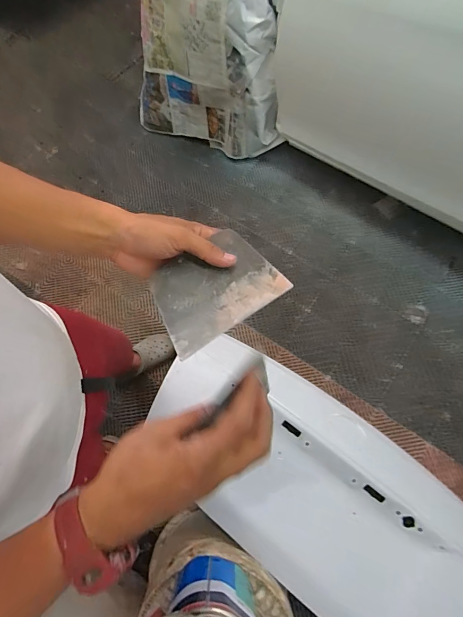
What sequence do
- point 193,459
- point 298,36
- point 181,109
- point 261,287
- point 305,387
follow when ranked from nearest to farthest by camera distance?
point 193,459
point 261,287
point 305,387
point 298,36
point 181,109

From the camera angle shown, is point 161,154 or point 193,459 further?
point 161,154

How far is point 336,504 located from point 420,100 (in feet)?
3.910

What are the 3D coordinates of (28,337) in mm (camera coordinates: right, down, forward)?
(-206, 28, 338)

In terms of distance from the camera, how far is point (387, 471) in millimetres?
908

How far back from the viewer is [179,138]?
1.803 metres

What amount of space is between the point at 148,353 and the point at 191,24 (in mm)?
1249

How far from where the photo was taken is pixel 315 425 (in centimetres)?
94.5

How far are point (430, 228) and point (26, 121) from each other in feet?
6.941

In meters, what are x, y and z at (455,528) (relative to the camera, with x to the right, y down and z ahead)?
(0.496, 0.495, 0.889)

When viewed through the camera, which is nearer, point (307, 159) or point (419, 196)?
point (419, 196)

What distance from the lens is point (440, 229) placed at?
1688 millimetres

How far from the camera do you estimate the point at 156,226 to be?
1.200 feet

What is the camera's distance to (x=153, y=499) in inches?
10.63

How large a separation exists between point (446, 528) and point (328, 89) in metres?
1.375

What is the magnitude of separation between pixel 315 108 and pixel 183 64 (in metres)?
0.580

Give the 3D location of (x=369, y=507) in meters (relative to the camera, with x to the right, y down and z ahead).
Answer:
(0.311, 0.462, 0.889)

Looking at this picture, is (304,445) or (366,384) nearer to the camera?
(304,445)

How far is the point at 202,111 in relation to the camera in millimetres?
1652

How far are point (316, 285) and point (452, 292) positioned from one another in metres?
0.551

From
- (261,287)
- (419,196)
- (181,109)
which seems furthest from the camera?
(181,109)

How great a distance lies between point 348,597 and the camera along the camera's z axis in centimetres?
79.3

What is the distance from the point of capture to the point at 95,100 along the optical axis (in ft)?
6.241
